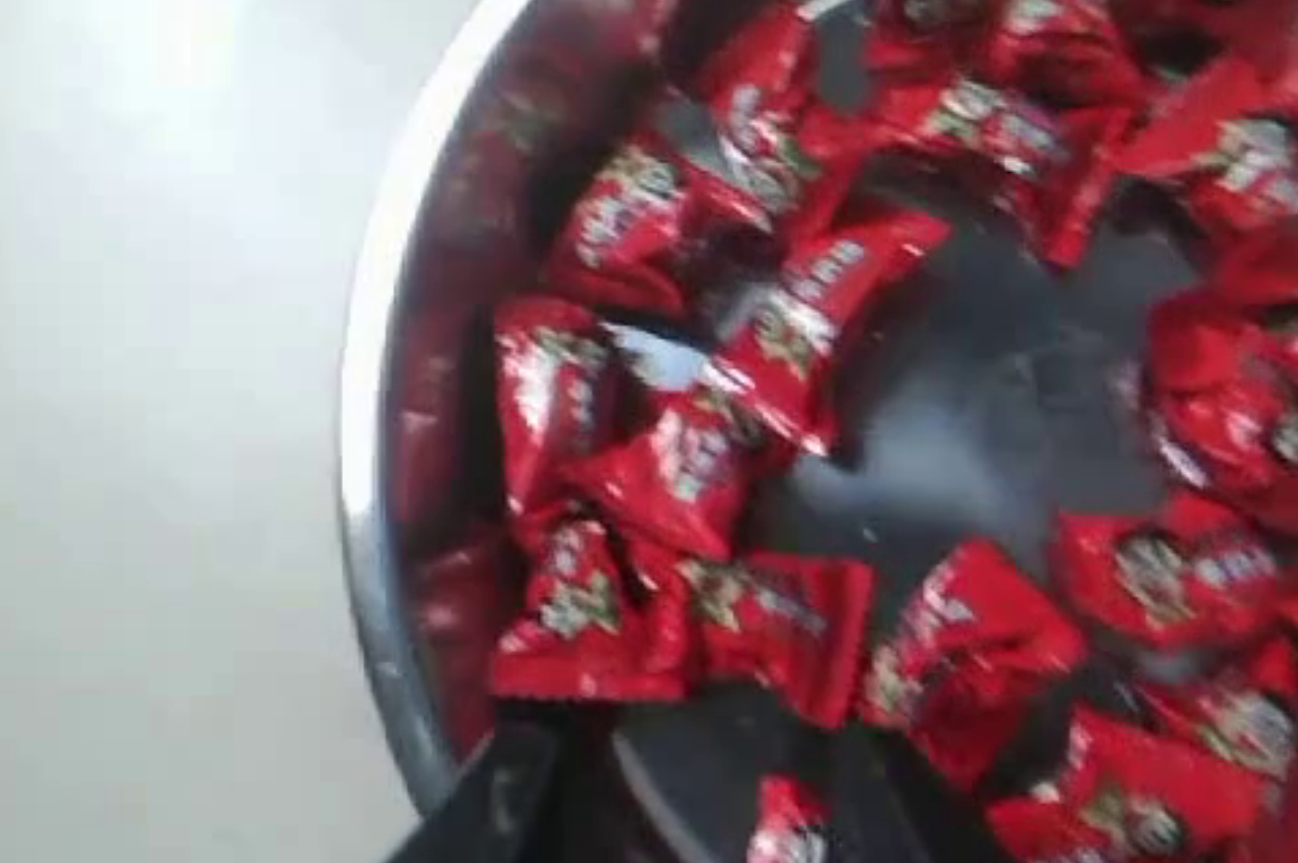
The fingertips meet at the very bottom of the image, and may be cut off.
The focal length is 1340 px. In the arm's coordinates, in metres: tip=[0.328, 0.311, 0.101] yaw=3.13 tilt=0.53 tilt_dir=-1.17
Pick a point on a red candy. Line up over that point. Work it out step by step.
Red candy: pixel (775, 365)
Spot straight below the gripper: (838, 738)
Offset right in the picture ≈ -0.012 m
Offset up in the picture ≈ 0.064 m
Picture right, in the arm's axes = (cos(yaw), sin(yaw)) = (cos(3.13), sin(3.13)) = (-1.000, 0.012)
Picture up, in the arm's axes = (-sin(yaw), cos(yaw)) = (-0.012, -1.000)
Move = offset right × picture right + offset up × picture up = -0.012 × (-1.000, 0.012) + 0.064 × (-0.012, -1.000) = (0.011, -0.064) m
New position = tip + move = (0.328, 0.311) + (0.011, -0.064) = (0.339, 0.247) m
Distance to move = √(0.011² + (-0.064)²) = 0.065 m
Lined up to begin with (within 0.02 m)? 0.065 ≥ 0.02, so no
